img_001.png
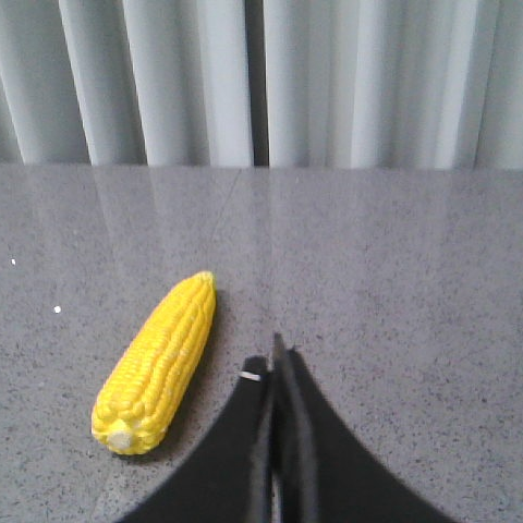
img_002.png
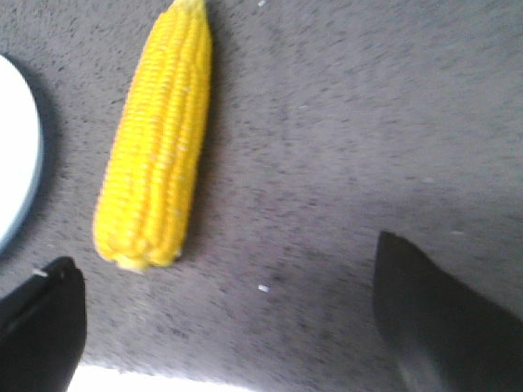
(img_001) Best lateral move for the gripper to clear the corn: right.
